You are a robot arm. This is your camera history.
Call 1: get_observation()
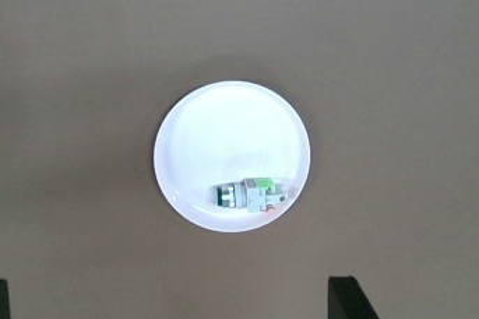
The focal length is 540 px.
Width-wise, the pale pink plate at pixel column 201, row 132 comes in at 18.6 centimetres.
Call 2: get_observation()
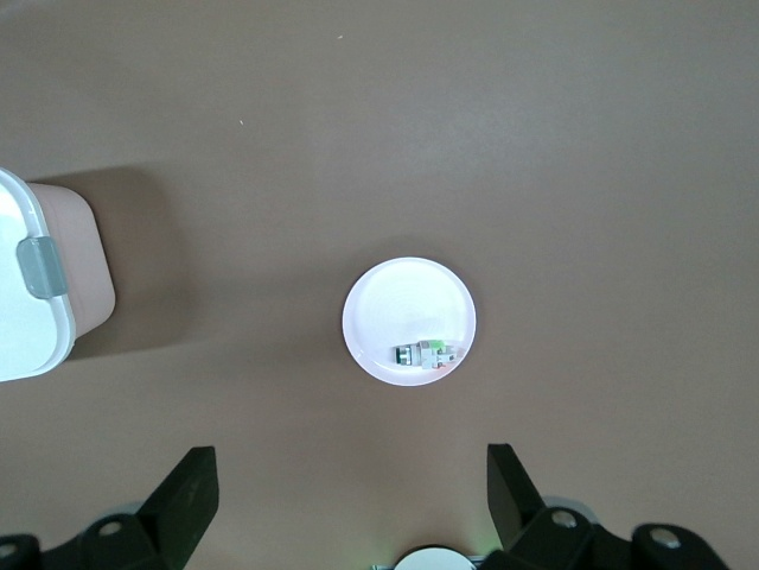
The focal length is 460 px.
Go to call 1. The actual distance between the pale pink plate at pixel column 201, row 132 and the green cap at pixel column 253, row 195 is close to 9.7 centimetres.
